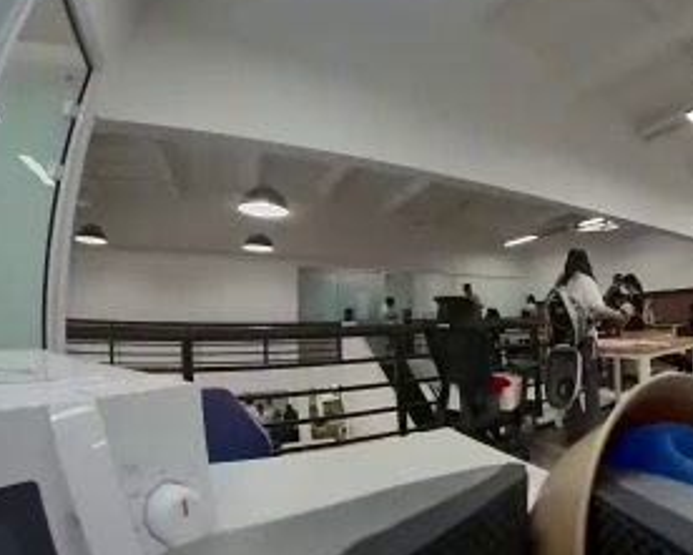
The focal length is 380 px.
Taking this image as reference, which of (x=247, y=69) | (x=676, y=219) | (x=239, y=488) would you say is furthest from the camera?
(x=676, y=219)

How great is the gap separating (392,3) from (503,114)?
1252 mm

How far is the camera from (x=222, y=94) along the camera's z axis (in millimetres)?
2348

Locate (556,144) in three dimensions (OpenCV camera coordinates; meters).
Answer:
(1.807, -1.264, 2.976)

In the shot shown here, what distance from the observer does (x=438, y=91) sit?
8.940 feet

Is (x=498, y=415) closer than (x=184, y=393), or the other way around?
(x=184, y=393)

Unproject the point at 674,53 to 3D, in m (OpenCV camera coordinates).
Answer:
(2.622, -2.089, 2.155)

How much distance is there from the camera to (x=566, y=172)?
2.998 meters

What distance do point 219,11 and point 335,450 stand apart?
2.677 m

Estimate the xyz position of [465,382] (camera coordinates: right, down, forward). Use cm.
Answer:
(57.6, 55.1, 185.7)

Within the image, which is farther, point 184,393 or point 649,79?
point 649,79

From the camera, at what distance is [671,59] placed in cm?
221.5

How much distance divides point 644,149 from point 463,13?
269.8 cm

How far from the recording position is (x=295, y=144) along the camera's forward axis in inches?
96.68

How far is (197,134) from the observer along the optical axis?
2362 mm

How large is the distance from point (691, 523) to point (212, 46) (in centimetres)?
286.9

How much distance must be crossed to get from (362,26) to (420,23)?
49.4 cm

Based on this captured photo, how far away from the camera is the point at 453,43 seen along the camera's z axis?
277.9 centimetres

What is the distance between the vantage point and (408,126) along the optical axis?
2657 mm

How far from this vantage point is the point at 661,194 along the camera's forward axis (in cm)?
332.5

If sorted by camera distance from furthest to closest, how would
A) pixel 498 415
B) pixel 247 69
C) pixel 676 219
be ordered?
pixel 676 219
pixel 247 69
pixel 498 415

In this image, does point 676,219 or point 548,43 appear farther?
point 676,219

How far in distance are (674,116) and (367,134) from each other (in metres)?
3.279
